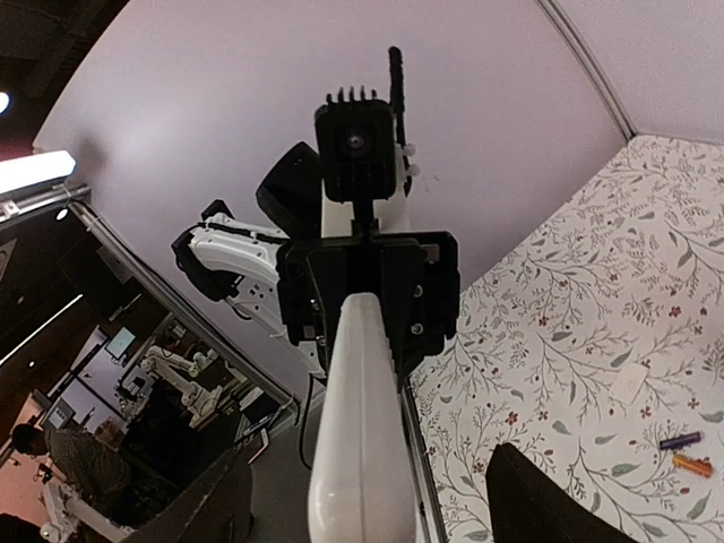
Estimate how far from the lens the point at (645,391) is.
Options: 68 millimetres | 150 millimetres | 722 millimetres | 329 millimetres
329 millimetres
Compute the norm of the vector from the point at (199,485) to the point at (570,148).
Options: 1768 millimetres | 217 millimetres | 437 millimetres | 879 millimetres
879 millimetres
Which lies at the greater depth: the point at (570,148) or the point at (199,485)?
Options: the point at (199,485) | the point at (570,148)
the point at (570,148)
